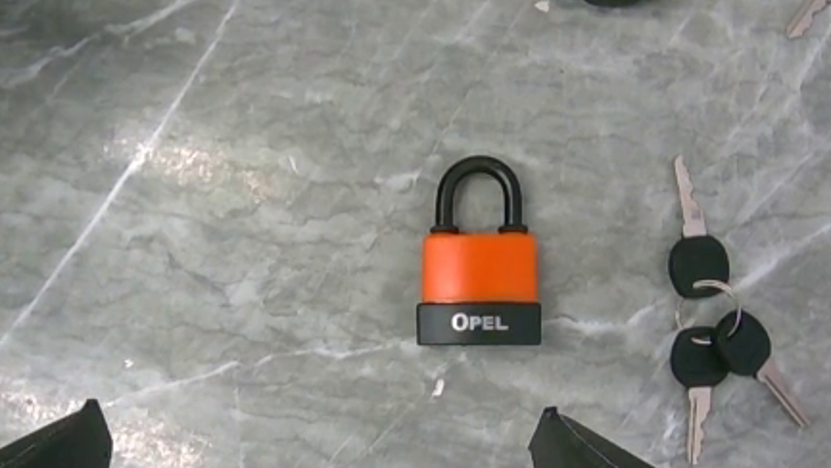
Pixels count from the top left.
From the tips of the fingers, how far forward along the approach axis is the key at pixel (745, 350) (inches)? No need to be exact.
Approximately 4 inches

In which direction and by how much should the end effector translate sideways to align with the key at pixel (745, 350) (inches)? No need to be exact.
6 inches to the right

Report the distance the orange padlock lies ahead of the fingertips along the gripper's heading. In inches, please. No need to be exact.
Approximately 4 inches

Should the end effector go left or right so it's aligned with the orange padlock?
Right

